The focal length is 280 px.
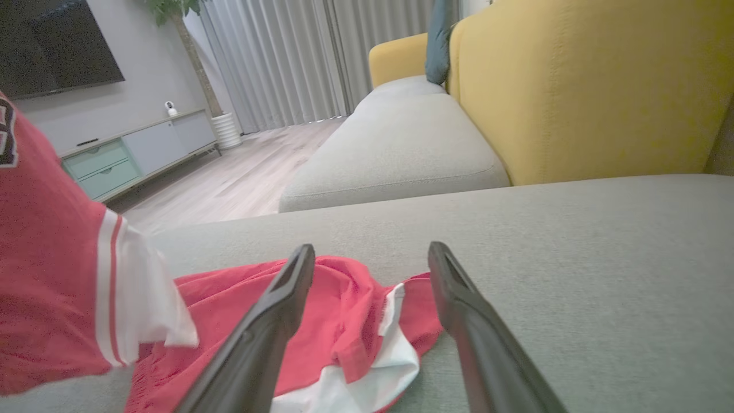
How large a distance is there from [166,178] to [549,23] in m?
3.17

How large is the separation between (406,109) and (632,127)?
844mm

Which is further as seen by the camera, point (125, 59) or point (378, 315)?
point (125, 59)

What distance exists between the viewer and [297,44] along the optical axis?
132.54 inches

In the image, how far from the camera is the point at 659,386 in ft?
0.54

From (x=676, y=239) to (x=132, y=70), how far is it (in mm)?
3627

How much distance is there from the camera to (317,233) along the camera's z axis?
411 mm

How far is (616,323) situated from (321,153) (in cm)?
80.1

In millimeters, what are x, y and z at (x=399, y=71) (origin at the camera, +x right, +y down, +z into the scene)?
(297, -1451, 2576)

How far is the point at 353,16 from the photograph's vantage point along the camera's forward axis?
315.8 cm

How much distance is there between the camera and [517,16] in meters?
0.54

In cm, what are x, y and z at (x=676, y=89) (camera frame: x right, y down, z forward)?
(47.8, -21.6, 40.5)

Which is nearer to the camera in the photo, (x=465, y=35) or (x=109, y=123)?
(x=465, y=35)

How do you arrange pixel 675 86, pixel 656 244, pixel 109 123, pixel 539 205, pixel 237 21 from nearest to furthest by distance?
pixel 656 244
pixel 539 205
pixel 675 86
pixel 109 123
pixel 237 21

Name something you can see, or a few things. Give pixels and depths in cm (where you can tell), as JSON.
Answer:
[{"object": "yellow backrest", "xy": [573, 86], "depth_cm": 43.8}, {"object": "garment", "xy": [238, 313]}, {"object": "TV cabinet", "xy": [132, 149], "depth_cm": 211.1}]

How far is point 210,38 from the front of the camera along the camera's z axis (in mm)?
3441

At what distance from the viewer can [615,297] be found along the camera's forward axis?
0.22 m

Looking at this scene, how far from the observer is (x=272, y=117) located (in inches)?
152.95
